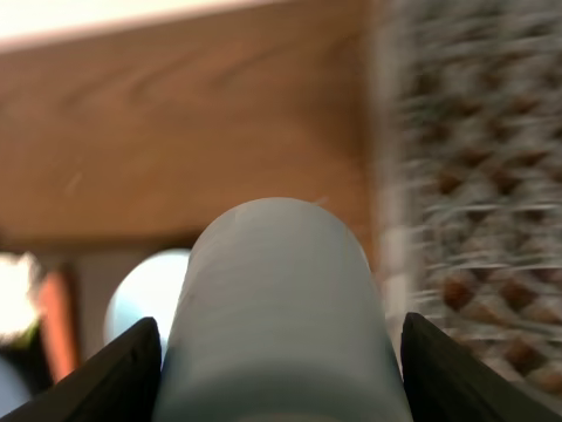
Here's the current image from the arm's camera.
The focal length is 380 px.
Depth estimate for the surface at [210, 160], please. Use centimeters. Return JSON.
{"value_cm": 43.3}
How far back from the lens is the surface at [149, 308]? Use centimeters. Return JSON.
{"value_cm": 38.9}
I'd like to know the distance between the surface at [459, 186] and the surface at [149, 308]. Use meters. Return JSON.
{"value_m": 0.335}
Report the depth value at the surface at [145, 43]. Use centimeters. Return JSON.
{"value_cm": 47.6}
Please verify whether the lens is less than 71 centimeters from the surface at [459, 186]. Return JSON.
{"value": true}
